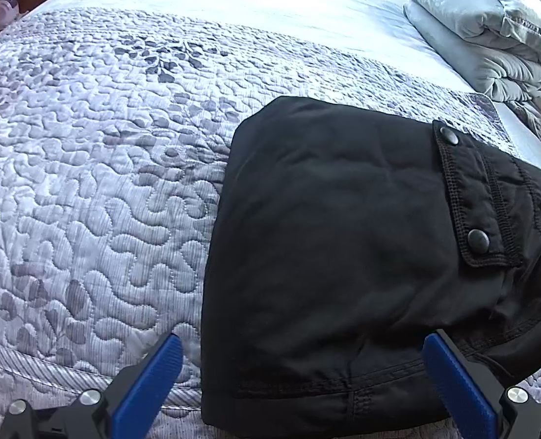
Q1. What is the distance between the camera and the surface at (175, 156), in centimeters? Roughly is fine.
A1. 28cm

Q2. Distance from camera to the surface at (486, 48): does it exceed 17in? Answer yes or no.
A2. yes

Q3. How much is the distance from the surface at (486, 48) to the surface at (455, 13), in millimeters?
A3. 159mm

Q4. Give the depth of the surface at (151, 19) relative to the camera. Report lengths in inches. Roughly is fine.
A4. 18in

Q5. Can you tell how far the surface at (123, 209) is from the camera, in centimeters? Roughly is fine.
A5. 23cm

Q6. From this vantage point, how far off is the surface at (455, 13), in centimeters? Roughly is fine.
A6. 69cm

